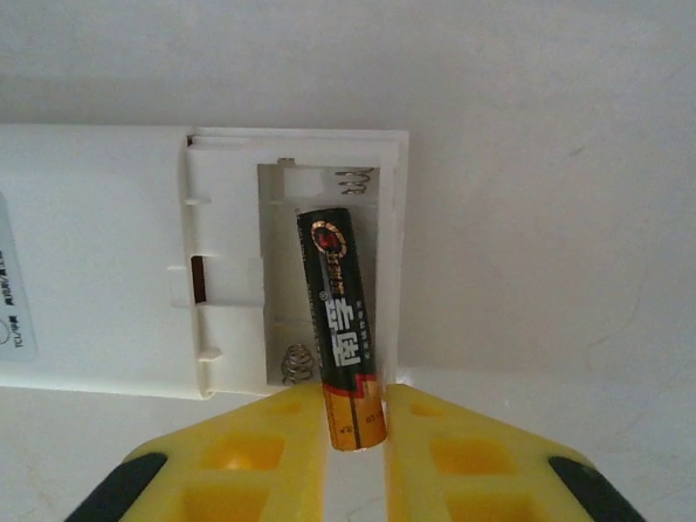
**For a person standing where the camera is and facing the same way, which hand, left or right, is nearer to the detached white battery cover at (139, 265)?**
left

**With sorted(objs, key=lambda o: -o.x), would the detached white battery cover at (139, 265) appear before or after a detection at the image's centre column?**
after

